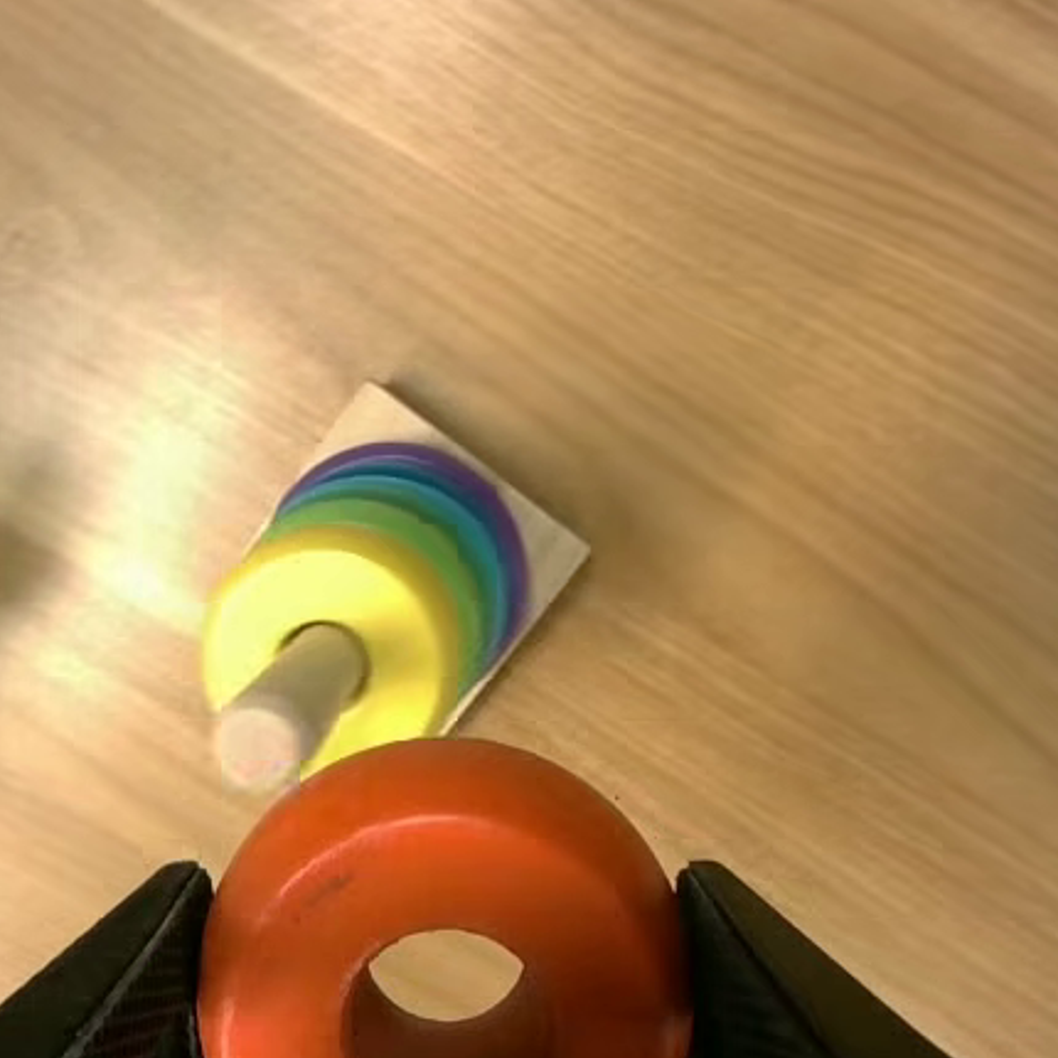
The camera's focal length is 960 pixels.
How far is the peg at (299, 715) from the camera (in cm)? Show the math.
Physical size ≈ 1.3 cm
Endpoints: (258, 674), (324, 740)
Size in pixels = √((324 − 258)² + (740 − 674)²) = 93 px
Distance = focal length × physical size ÷ size in pixels = 960 × 1.3 ÷ 93 = 13.4 cm
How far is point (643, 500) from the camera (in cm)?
30.2
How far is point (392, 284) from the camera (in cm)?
29.7
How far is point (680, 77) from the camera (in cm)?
28.2
